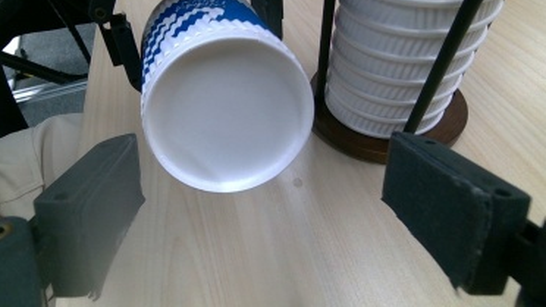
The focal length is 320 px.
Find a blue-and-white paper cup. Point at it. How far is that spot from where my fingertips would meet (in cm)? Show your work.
Where the fingertips would meet: pixel (259, 149), depth ≈ 11.2 cm
Blue-and-white paper cup: pixel (226, 94), depth ≈ 10.4 cm
Ahead = object depth − fingertip depth = 10.4 − 11.2 = -0.8 cm
Right of the fingertips ≈ -1.1 cm
Down from the fingertips ≈ -1.8 cm
Total distance = √(ahead² + right² + down²) = √((-0.8)² + (-1.1)² + (-1.8)²) = 2.3 cm
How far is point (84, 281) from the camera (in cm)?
6.6
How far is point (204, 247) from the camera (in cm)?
18.6
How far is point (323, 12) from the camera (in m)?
0.185
